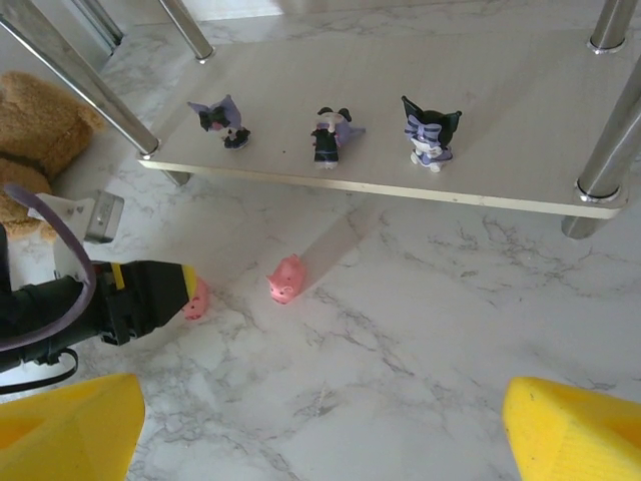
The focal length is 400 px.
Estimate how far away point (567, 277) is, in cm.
34.0
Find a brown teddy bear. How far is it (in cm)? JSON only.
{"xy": [47, 125], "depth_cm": 54.6}
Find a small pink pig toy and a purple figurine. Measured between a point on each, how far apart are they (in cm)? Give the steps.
Small pink pig toy: pixel (285, 281), depth ~ 38.8 cm
Purple figurine: pixel (221, 119), depth ~ 38.6 cm
Offset across the image ~ 17.0 cm
Depth offset = 38.8 - 38.6 = 0.2 cm
Total distance = sqrt(offset across the image**2 + depth offset**2) = sqrt(17.0**2 + 0.2**2) = 17.0 cm
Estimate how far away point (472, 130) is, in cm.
35.6
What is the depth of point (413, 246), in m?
0.394
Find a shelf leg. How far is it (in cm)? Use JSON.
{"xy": [608, 37], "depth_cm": 34.5}
